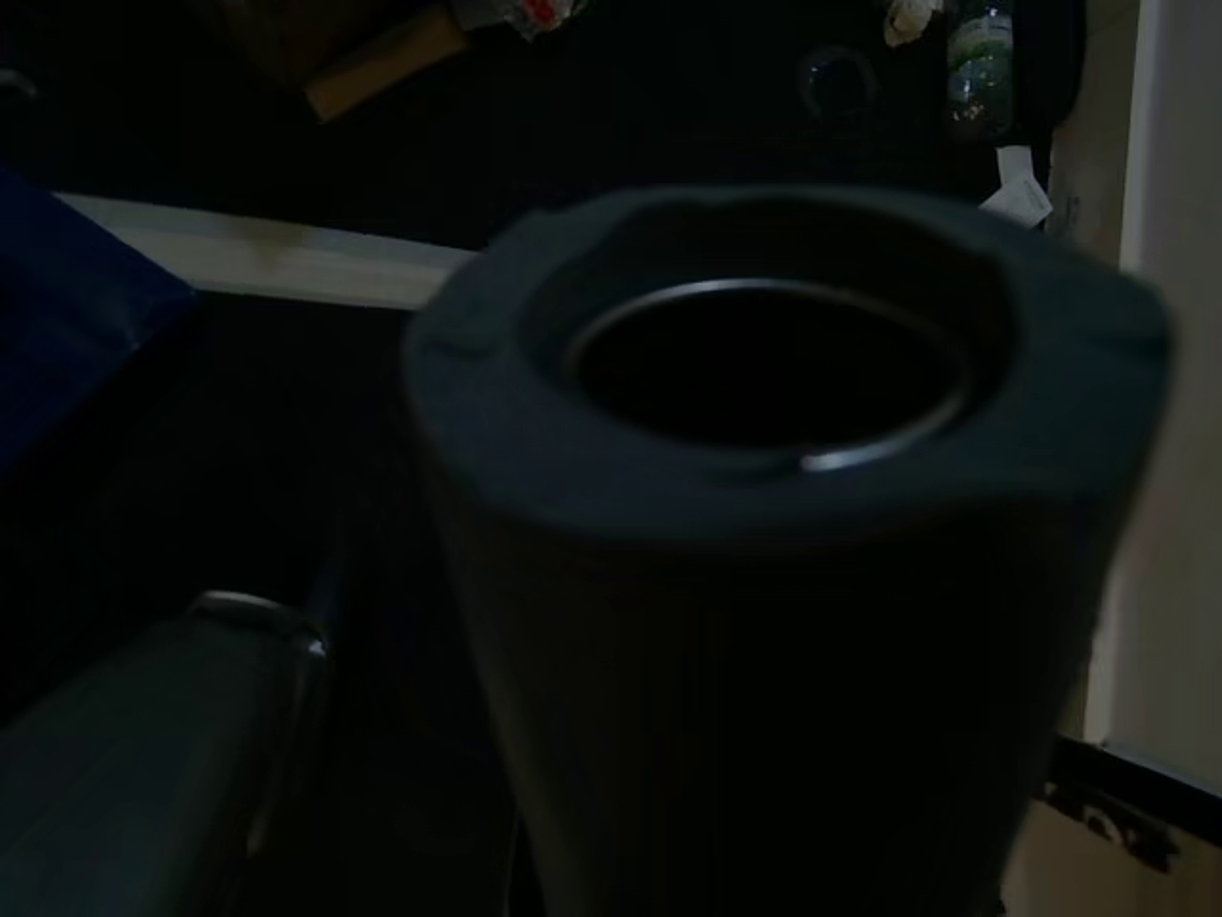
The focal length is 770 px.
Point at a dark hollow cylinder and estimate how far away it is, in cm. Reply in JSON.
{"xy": [781, 495], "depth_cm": 5.6}
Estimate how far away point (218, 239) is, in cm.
47.8
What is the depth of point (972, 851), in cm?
7.1
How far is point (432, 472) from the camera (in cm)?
6.5
